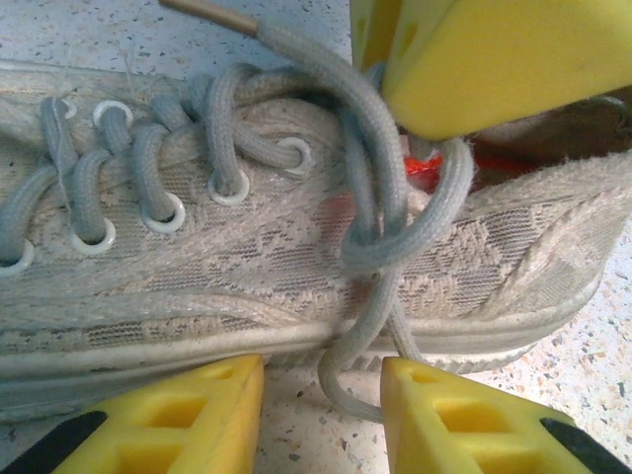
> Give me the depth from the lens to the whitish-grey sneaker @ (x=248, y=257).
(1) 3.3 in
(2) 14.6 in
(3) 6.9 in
1
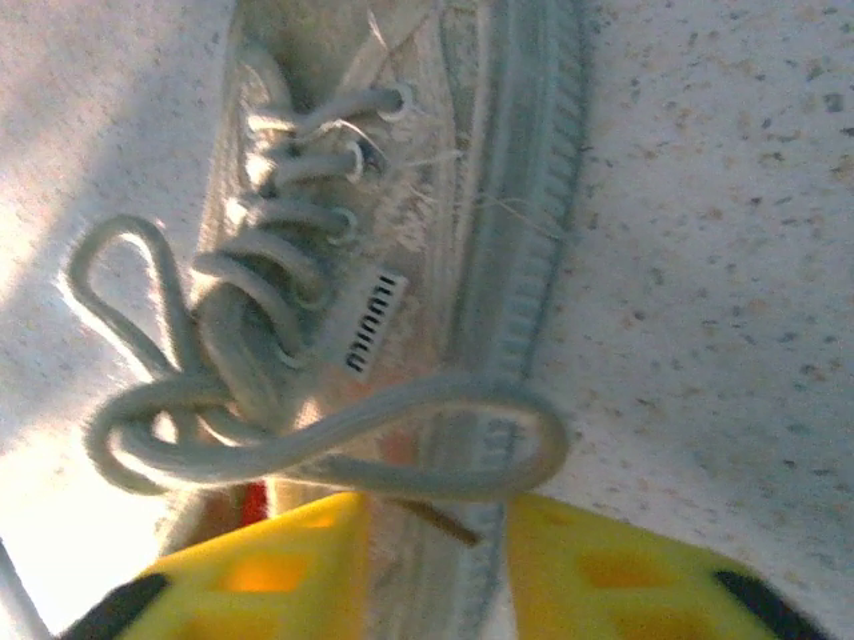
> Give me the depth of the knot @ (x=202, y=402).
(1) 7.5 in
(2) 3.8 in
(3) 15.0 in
2
